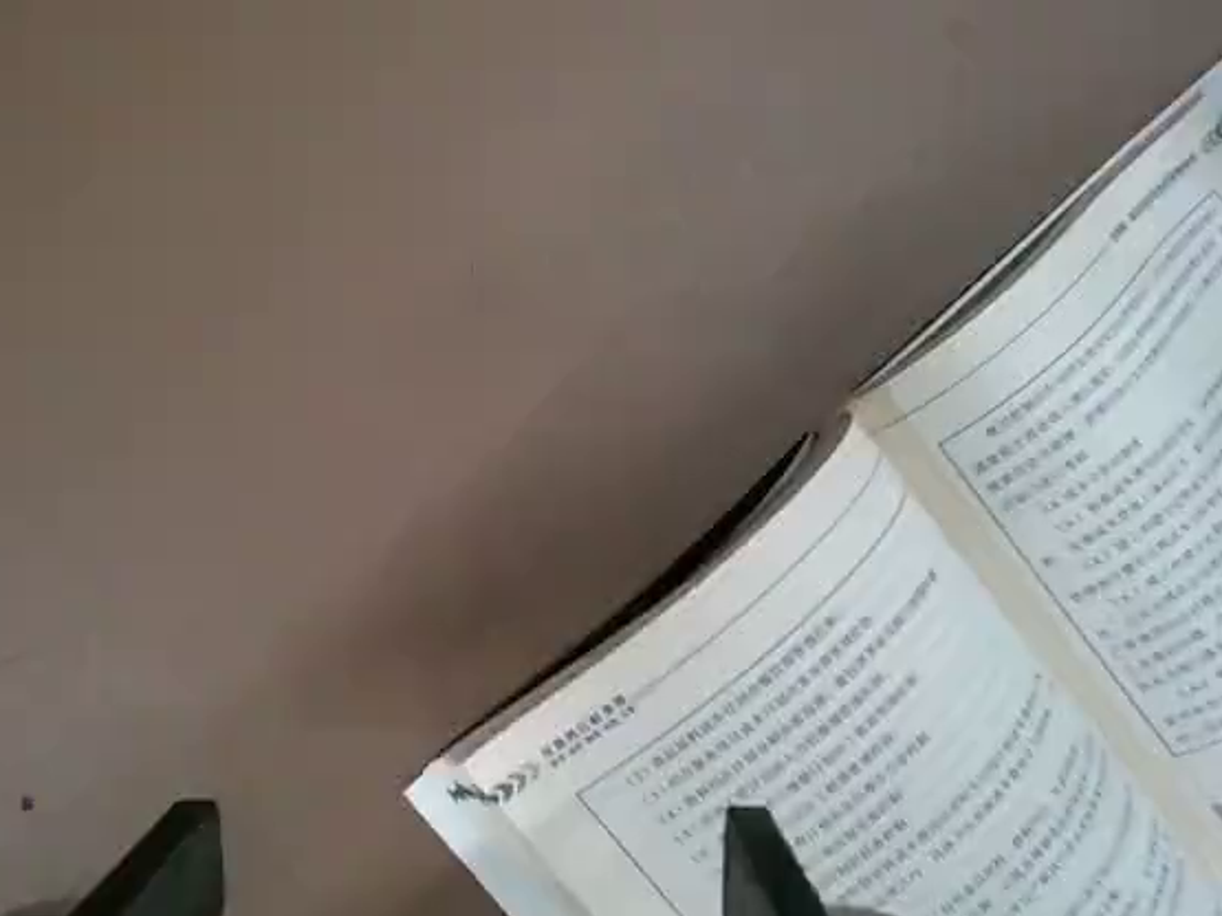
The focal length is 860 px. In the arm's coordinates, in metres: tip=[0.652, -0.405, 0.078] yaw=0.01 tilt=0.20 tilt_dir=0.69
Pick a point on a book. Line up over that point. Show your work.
Book: pixel (917, 663)
Spot straight below the gripper: (456, 731)
Gap right in the picture ~ 0.114 m
Gap up in the picture ~ 0.019 m
Picture right, in the arm's axes = (cos(yaw), sin(yaw)) = (cos(0.01), sin(0.01)) = (1.000, 0.010)
Picture up, in the arm's axes = (-sin(yaw), cos(yaw)) = (-0.010, 1.000)
Move = gap right * picture right + gap up * picture up = 0.114 * (1.000, 0.010) + 0.019 * (-0.010, 1.000) = (0.114, 0.020) m
Target = tip + move = (0.652, -0.405) + (0.114, 0.020) = (0.766, -0.385) m
Length of the move = sqrt(0.114**2 + 0.020**2) = 0.116 m
Already lined up (within 0.02 m)? 0.116 >= 0.02, so no
